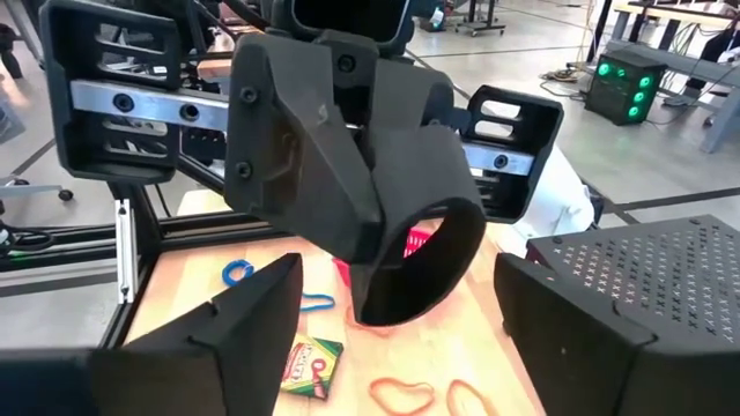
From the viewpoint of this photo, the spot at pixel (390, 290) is nine centimetres away.
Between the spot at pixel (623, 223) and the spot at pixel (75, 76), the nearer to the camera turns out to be the spot at pixel (75, 76).
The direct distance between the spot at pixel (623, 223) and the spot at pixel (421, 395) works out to two hundred twelve centimetres.
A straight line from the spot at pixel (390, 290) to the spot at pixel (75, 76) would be twelve centimetres long.
